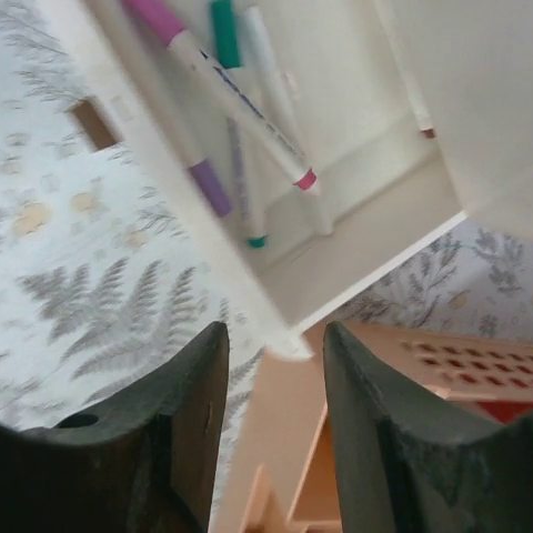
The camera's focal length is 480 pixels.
What forward distance along the tool axis separates the fingertips from the teal-capped marker at pixel (248,163), in millimetres? Answer: 121 millimeters
In which lateral direction, left or right, does the teal-capped marker at pixel (248,163) sit relative to the gripper? Answer: left
